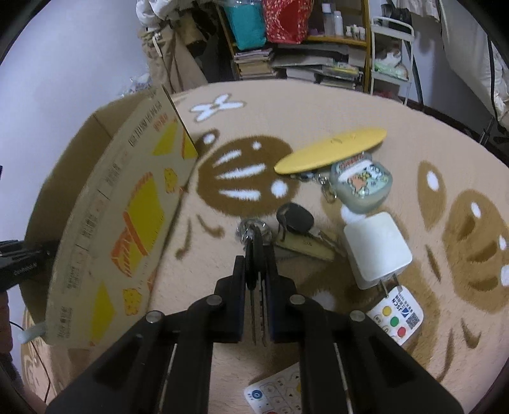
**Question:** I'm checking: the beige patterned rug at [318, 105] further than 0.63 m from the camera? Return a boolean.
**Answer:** False

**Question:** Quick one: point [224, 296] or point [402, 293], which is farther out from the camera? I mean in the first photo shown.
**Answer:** Point [402, 293]

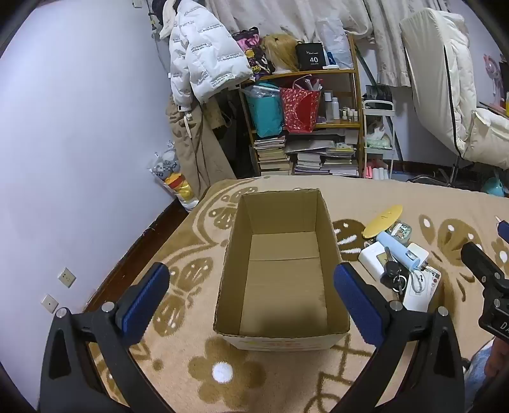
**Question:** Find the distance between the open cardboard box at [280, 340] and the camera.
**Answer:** 0.162 m

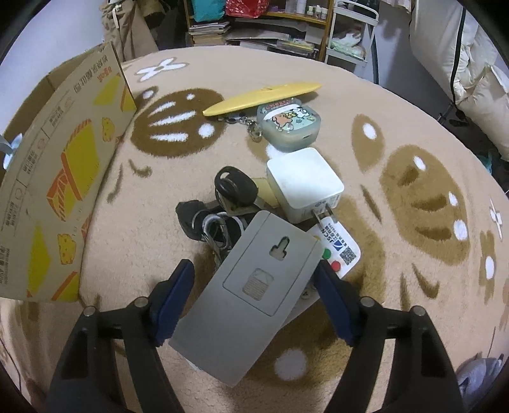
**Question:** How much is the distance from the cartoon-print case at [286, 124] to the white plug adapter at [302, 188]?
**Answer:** 0.064 m

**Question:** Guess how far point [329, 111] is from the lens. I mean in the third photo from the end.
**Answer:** 0.242 m

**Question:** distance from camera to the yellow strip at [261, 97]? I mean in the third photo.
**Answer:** 0.172 m

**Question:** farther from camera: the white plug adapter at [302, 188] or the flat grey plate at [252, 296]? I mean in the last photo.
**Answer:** The white plug adapter

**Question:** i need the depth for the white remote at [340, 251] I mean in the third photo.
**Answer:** 0.122 m

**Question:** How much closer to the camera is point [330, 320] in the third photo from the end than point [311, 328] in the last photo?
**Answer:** 0.049 m

